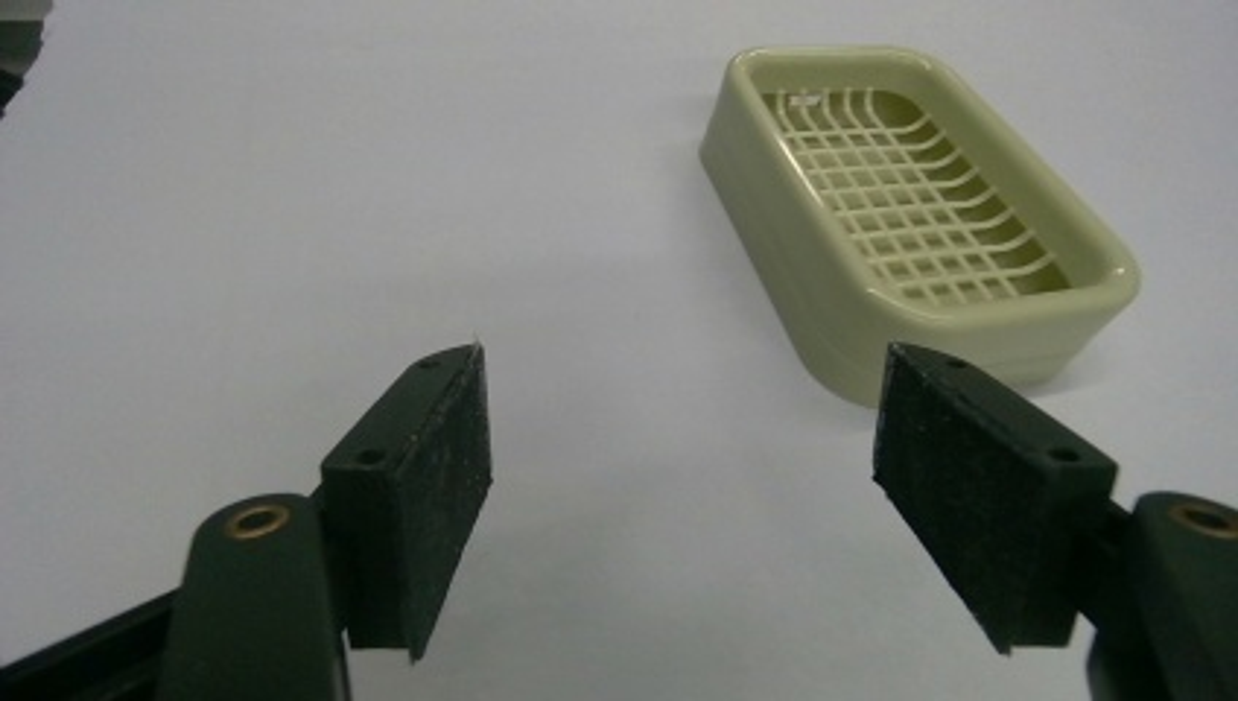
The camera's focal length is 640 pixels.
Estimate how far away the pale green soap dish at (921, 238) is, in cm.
18.7
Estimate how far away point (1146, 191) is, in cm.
24.4
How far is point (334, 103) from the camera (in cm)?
21.7
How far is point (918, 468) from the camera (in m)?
0.089
